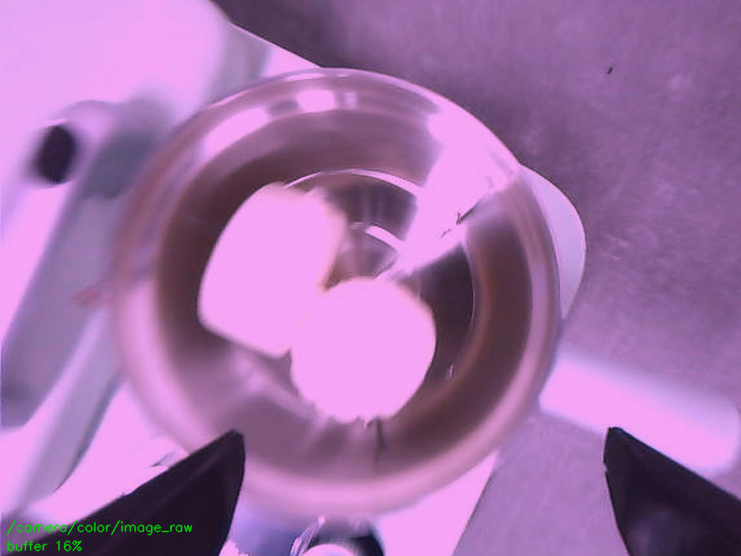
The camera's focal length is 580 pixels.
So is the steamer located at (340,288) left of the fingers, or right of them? left
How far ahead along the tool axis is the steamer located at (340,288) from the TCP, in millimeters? 96
